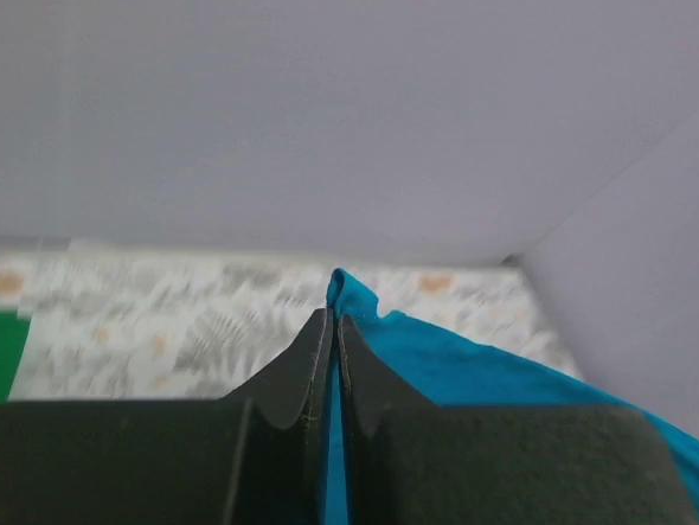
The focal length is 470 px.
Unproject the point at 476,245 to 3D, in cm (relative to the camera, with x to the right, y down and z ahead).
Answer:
(23.3, -3.0, 85.9)

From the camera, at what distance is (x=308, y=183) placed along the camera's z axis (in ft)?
1.90

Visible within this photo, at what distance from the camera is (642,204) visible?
774 millimetres

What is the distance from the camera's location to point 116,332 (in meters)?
0.48

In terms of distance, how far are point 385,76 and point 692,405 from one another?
0.67 m

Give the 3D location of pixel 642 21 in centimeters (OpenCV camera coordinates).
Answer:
(33.4, -27.4, 53.4)

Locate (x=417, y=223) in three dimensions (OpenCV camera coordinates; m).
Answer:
(0.106, -0.061, 0.733)

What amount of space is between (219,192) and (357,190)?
0.18 m

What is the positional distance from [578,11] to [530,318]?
514 millimetres

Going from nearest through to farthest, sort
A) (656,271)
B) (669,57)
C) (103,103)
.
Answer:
1. (103,103)
2. (669,57)
3. (656,271)

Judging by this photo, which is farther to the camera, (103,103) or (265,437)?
(103,103)

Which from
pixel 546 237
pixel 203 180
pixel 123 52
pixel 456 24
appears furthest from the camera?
pixel 546 237

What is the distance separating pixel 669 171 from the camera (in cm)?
74.3

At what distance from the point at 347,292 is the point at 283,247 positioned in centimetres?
52.8

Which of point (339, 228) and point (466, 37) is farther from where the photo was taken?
point (339, 228)

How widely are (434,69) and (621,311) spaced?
0.56 metres

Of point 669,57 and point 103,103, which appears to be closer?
point 103,103

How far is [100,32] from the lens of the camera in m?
0.36

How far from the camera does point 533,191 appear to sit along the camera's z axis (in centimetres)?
76.5

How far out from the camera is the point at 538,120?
619 millimetres

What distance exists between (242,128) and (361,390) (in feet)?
1.46

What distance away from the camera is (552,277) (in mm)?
903

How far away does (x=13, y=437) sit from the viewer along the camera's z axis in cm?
3.0
